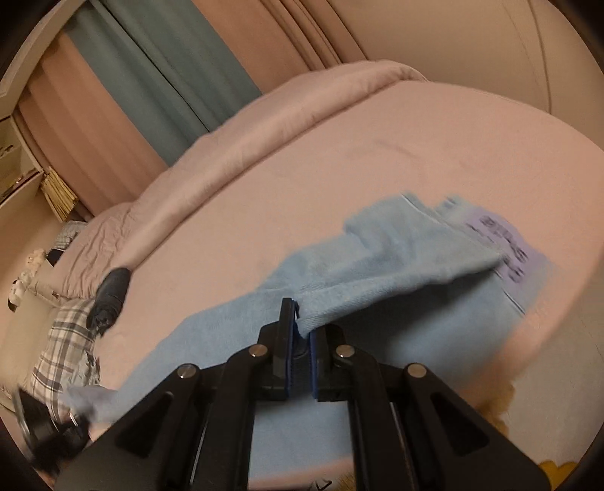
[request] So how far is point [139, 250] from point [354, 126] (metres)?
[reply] approx. 0.821 m
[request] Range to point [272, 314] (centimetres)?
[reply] approx. 15.8 cm
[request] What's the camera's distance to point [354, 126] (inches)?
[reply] approx. 19.3 in
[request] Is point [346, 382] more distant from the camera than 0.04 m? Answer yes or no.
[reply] yes
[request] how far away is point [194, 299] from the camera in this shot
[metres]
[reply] approx. 0.375 m
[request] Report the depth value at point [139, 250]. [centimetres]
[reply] approx. 71.1 cm
